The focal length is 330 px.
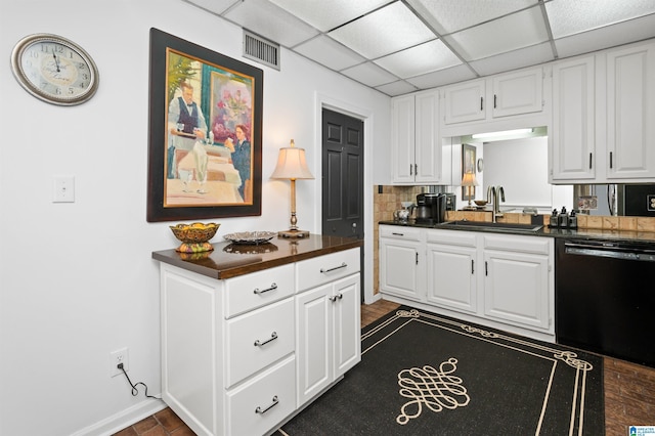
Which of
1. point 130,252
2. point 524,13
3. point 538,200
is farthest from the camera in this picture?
point 538,200

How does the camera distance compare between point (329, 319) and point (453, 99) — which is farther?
point (453, 99)

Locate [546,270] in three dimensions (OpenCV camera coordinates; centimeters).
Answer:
(181, 44, 271)

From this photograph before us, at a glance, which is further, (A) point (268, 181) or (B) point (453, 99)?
(B) point (453, 99)

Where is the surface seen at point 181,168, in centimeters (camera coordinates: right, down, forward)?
(-87, -30, 196)

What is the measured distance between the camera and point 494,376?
2.24 m

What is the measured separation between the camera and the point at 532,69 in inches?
118

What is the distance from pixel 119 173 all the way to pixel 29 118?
413 millimetres

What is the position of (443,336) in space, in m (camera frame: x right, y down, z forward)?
(1.01, 1.03, 2.85)

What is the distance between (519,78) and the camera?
3074 millimetres

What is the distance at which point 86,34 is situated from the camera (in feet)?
5.26

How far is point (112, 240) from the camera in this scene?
1719mm

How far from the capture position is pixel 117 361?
175 centimetres

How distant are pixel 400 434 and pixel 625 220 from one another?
2696 millimetres

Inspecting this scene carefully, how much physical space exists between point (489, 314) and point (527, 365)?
2.30ft

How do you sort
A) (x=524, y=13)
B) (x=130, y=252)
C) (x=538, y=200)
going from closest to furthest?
(x=130, y=252) → (x=524, y=13) → (x=538, y=200)

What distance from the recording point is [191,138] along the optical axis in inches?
78.4

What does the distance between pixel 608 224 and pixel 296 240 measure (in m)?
2.77

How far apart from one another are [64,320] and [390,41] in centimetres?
272

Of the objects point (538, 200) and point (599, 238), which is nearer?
point (599, 238)

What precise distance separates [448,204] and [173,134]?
124 inches

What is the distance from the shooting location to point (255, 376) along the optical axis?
1.57 meters

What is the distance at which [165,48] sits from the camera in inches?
73.4
